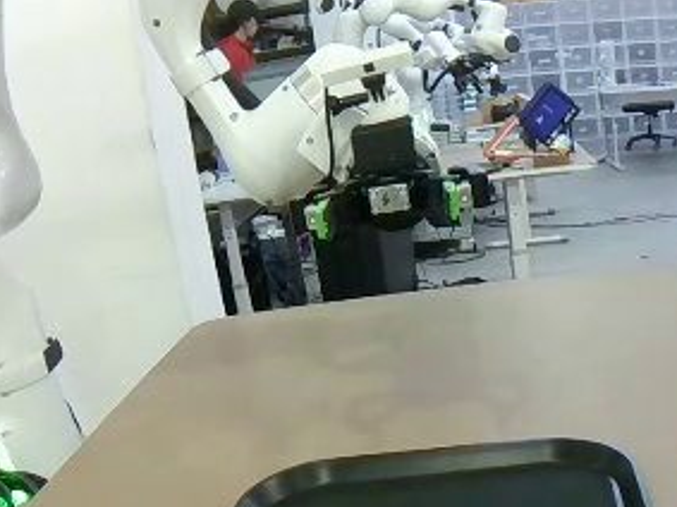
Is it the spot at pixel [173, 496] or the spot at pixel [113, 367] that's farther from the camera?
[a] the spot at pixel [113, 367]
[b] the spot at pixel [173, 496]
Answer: [a] the spot at pixel [113, 367]
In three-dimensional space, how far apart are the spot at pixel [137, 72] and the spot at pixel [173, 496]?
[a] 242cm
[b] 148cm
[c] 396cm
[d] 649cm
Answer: [b] 148cm
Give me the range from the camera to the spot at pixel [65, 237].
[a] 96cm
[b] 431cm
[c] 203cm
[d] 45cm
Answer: [c] 203cm
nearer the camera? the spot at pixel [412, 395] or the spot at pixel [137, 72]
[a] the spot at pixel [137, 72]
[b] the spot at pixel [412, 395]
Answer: [b] the spot at pixel [412, 395]
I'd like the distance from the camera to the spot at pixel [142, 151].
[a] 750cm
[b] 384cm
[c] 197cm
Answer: [c] 197cm
